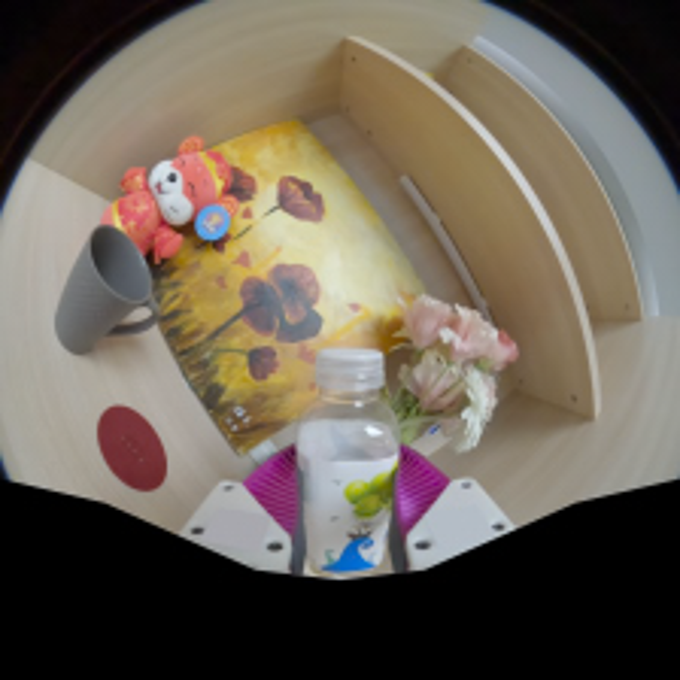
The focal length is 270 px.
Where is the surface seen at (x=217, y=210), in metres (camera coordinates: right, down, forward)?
(-0.173, -0.179, 0.311)

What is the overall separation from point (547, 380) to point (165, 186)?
2.151ft

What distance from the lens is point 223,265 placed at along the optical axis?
1.173 ft

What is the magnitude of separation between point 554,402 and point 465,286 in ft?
0.931

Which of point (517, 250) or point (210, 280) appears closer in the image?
point (517, 250)

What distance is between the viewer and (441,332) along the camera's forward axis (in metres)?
0.275

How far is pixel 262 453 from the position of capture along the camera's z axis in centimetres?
39.6

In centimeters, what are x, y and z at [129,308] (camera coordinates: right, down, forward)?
(-16.6, -2.4, 15.7)

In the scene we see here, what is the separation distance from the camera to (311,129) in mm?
436

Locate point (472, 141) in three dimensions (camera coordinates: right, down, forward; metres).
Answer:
(0.166, -0.251, 0.231)

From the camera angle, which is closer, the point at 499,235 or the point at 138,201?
the point at 138,201

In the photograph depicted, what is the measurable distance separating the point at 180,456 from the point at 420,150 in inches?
21.79

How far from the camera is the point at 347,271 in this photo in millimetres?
403

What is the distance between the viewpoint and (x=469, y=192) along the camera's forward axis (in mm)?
313

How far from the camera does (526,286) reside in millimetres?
314

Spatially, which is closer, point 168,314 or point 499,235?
point 499,235

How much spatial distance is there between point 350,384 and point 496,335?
9.93 inches

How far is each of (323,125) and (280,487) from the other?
0.630 metres

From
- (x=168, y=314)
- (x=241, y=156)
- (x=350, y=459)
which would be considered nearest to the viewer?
(x=350, y=459)

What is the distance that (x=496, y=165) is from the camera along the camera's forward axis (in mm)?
227

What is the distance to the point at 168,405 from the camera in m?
0.275

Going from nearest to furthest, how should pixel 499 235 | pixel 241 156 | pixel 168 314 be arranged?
pixel 499 235
pixel 168 314
pixel 241 156

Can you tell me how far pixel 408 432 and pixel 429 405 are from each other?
46 millimetres
